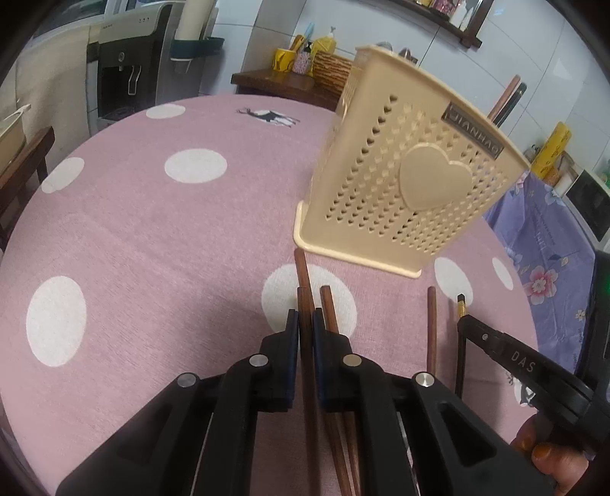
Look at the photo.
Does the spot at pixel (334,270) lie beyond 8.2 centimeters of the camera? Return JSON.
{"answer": true}
